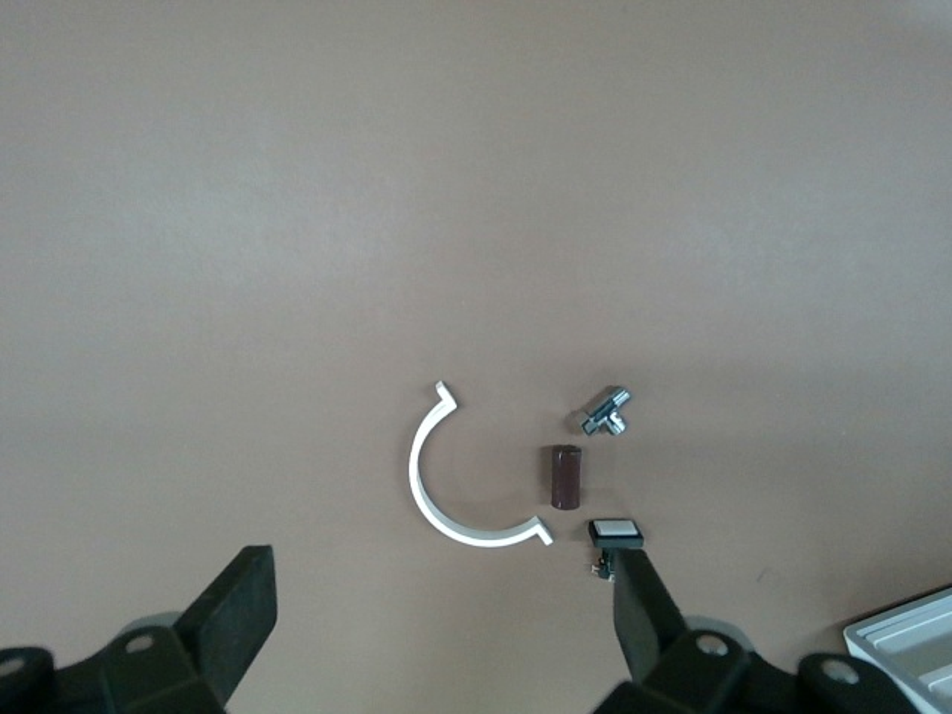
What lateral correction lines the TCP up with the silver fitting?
Right: 132 mm.

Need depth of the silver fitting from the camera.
578 mm.

